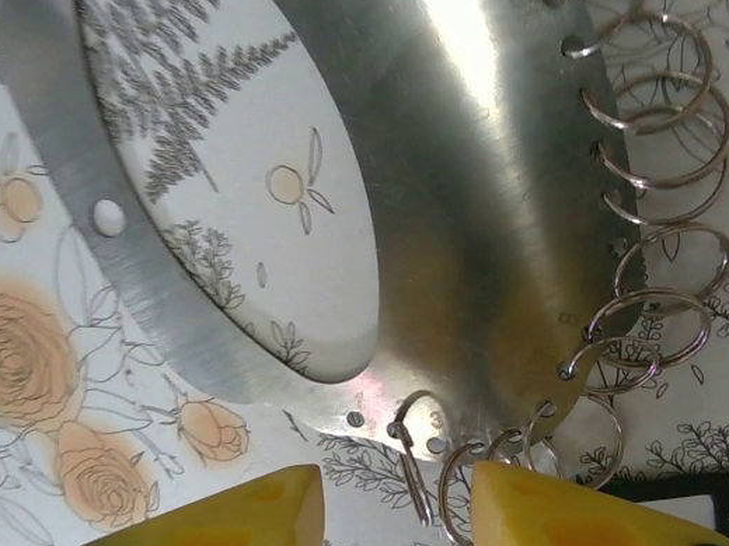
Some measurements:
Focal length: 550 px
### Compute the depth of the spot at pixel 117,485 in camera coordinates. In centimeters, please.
around 14.9 cm

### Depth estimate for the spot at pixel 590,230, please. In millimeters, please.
around 110 mm

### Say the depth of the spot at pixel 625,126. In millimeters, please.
around 104 mm

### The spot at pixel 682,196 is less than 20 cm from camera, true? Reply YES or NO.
YES

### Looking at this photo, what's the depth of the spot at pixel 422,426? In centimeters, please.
around 12.7 cm

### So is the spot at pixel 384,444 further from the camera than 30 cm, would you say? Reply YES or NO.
NO

